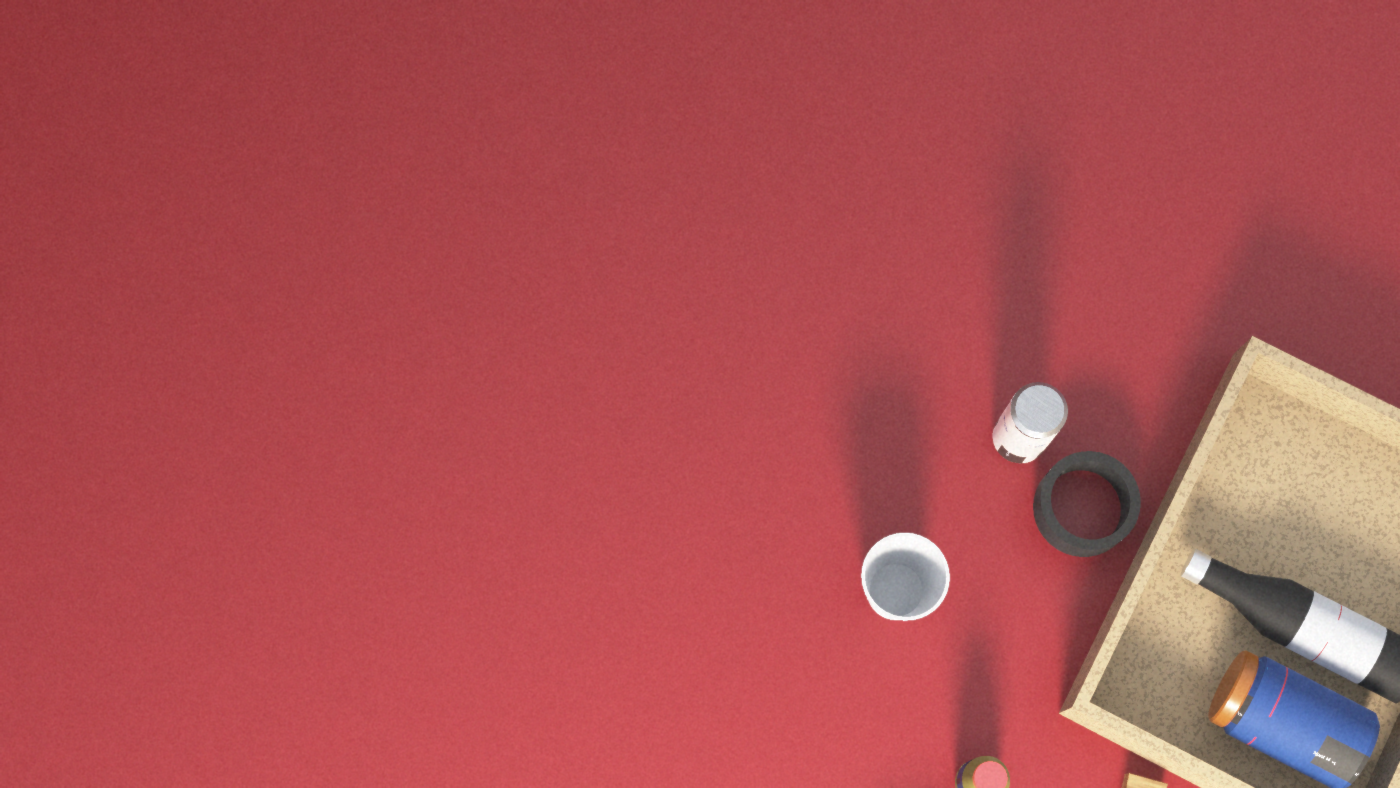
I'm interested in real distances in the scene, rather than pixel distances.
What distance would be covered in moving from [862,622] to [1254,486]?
408 mm

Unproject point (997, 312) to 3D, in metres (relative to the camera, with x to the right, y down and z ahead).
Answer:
(0.297, -0.081, 2.152)

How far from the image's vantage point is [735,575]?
2.095m

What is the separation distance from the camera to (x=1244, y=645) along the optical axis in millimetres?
2077

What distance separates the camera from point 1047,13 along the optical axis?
2222mm

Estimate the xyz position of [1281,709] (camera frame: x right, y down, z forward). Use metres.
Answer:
(0.535, 0.290, 1.983)

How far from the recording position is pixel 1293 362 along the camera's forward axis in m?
2.064

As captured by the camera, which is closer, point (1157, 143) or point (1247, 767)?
point (1247, 767)

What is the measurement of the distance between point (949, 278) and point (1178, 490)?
314mm

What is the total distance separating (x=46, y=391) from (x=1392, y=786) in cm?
134.1

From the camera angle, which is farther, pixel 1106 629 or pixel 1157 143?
pixel 1157 143

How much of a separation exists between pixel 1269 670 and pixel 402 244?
0.937 m

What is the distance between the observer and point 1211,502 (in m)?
2.108

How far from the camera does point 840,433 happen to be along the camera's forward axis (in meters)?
2.125

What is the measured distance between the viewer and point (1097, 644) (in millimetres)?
2042

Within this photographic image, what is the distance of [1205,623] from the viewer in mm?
2082

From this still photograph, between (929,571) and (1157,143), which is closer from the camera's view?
(929,571)
